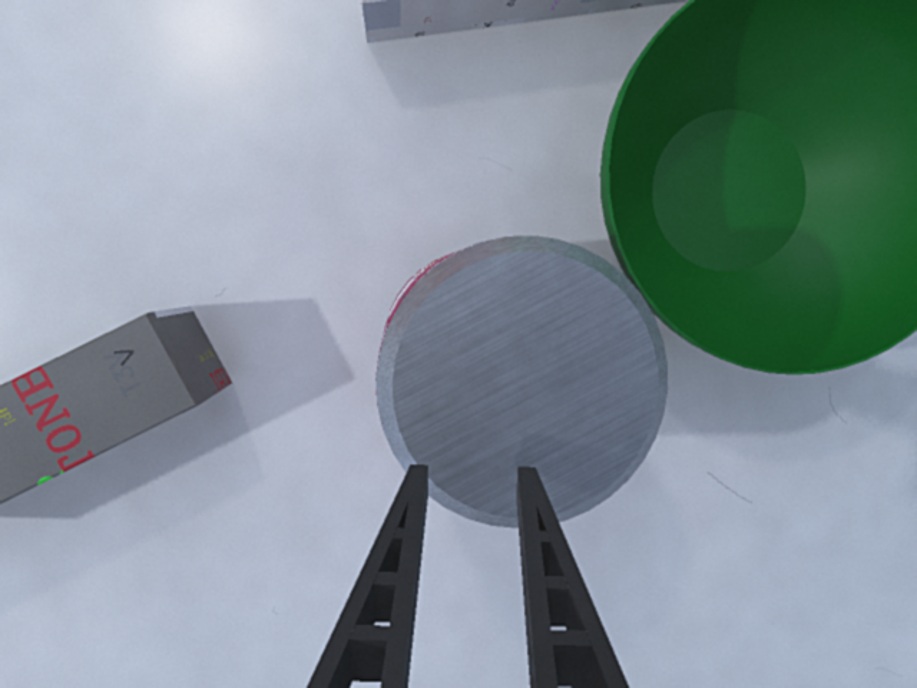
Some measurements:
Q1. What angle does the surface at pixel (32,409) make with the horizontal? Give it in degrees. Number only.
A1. 0

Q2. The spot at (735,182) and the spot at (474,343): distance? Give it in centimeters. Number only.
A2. 17

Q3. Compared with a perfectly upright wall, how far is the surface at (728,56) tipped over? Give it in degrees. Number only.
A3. 42

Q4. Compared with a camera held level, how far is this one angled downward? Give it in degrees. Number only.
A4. 83

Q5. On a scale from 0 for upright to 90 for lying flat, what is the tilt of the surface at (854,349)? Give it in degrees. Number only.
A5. 10

